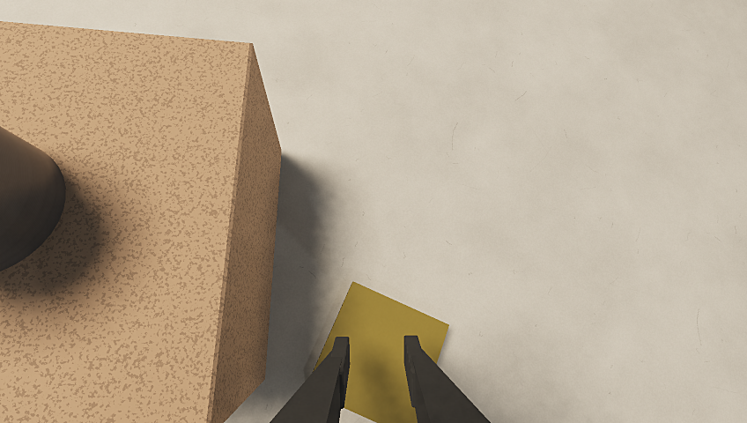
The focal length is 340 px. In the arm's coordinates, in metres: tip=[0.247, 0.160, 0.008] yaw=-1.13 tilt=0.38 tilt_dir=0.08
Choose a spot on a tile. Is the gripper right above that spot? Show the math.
Tile: at (381, 352)
Where the gripper would land: (366, 343)
Offset right in the picture ≈ 0.008 m
Offset up in the picture ≈ -0.004 m
Picture right, in the arm's axes = (cos(yaw), sin(yaw)) = (cos(-1.13), sin(-1.13)) = (0.427, -0.904)
Picture up, in the arm's axes = (-sin(yaw), cos(yaw)) = (0.904, 0.427)
Move = offset right · picture right + offset up · picture up = 0.008 · (0.427, -0.904) + (-0.004) · (0.904, 0.427) = (0.000, -0.009) m
New position = tip + move = (0.247, 0.160) + (0.000, -0.009) = (0.247, 0.151) m
Length of the move = √(0.000² + (-0.009)²) = 0.009 m
Lined up (within 0.02 m)? 0.009 < 0.02, so yes
